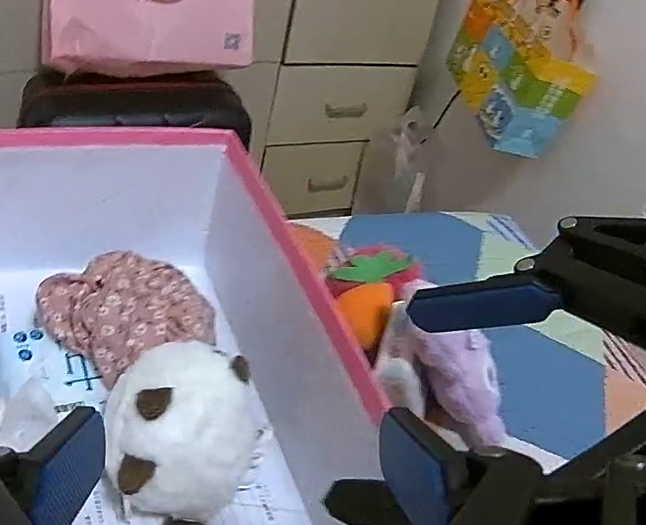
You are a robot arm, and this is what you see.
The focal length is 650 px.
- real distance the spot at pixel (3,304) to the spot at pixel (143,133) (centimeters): 14.2
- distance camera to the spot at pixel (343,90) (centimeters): 134.9
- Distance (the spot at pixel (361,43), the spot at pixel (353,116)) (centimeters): 17.6
